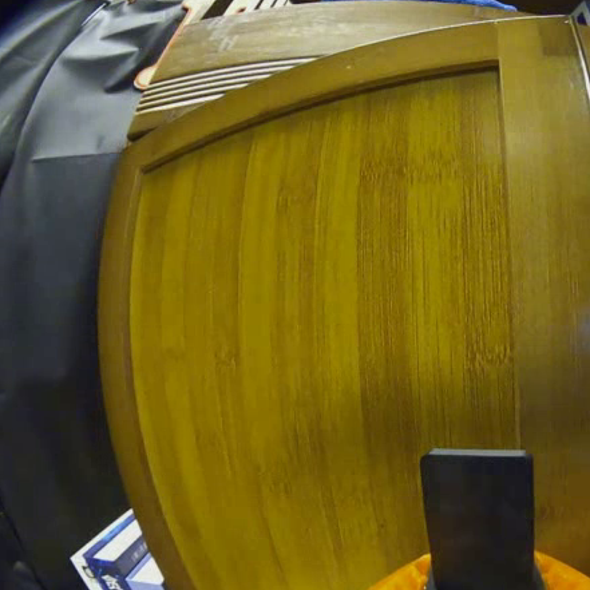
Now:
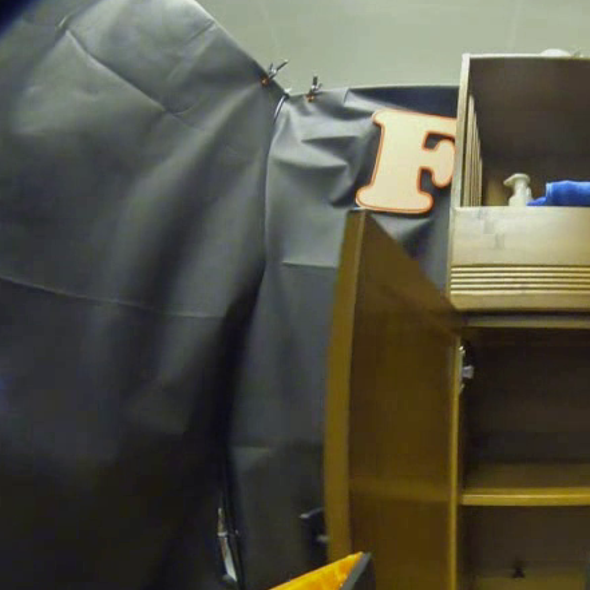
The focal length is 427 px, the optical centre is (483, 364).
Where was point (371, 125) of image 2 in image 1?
[178, 10]
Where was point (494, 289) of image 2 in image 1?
[203, 96]
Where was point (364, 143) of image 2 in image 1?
[163, 28]
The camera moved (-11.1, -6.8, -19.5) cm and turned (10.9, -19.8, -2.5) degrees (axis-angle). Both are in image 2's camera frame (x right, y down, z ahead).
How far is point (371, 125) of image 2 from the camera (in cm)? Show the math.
Same point in image 1: (178, 10)
Lens distortion: too large to triangulate
Depth by eye ≈ 83.0 cm
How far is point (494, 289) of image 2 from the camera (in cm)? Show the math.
Same point in image 1: (203, 96)
Lens distortion: too large to triangulate
Depth by eye ≈ 45.5 cm
